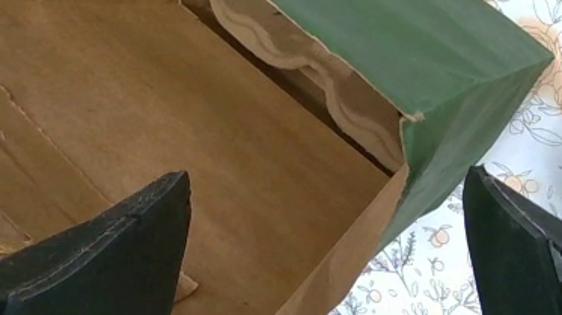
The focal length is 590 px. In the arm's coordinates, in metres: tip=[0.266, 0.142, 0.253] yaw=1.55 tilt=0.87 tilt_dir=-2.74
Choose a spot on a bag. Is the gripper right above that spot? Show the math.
Bag: at (118, 0)
Where the gripper would land: (502, 104)
Offset right in the image ~ -0.197 m
Offset up in the image ~ 0.062 m
Image right, in the arm's axes = (cos(yaw), sin(yaw)) = (cos(1.55), sin(1.55)) = (0.021, 1.000)
Image up, in the arm's axes = (-sin(yaw), cos(yaw)) = (-1.000, 0.021)
Move = offset right * image right + offset up * image up = -0.197 * (0.021, 1.000) + 0.062 * (-1.000, 0.021) = (-0.066, -0.196) m
New position = tip + move = (0.266, 0.142) + (-0.066, -0.196) = (0.200, -0.054) m
Distance to move = sqrt((-0.066)**2 + (-0.196)**2) = 0.207 m
Lined up (within 0.02 m)? 0.207 >= 0.02, so no
